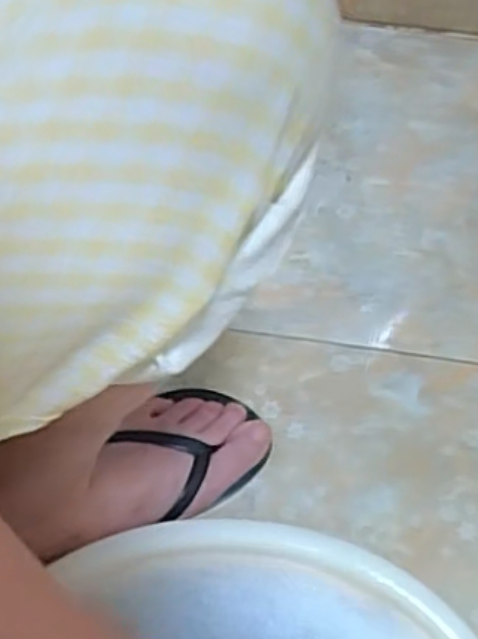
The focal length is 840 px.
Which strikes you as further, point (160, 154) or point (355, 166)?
point (355, 166)

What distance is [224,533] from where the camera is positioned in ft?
1.545

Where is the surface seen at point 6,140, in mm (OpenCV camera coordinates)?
(-66, -50, 254)

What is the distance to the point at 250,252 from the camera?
31.9 cm

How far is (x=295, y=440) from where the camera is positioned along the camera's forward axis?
2.045 feet

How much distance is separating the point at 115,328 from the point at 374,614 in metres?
0.251

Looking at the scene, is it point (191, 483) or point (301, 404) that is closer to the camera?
point (191, 483)

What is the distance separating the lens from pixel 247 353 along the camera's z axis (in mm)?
651

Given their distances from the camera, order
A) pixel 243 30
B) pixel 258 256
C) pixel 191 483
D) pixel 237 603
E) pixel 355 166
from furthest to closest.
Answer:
pixel 355 166, pixel 191 483, pixel 237 603, pixel 258 256, pixel 243 30

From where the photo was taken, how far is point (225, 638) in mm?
455

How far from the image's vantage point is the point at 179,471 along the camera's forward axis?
569 mm

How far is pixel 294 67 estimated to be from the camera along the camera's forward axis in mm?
267

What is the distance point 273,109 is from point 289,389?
1.275ft

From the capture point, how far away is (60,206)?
0.263 m

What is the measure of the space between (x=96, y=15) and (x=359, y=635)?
1.127 feet

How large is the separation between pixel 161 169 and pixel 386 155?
488mm

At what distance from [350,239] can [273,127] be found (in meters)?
0.426

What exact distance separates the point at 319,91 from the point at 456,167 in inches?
17.80

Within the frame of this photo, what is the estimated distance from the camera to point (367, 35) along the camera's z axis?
0.769 m

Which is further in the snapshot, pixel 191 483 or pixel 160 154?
pixel 191 483

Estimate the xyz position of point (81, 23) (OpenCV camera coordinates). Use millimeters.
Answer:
(-42, -78, 244)

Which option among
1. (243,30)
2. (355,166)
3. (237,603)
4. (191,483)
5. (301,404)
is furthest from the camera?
(355,166)

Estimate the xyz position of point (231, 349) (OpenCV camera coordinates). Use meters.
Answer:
(-0.005, 0.024, 0.653)
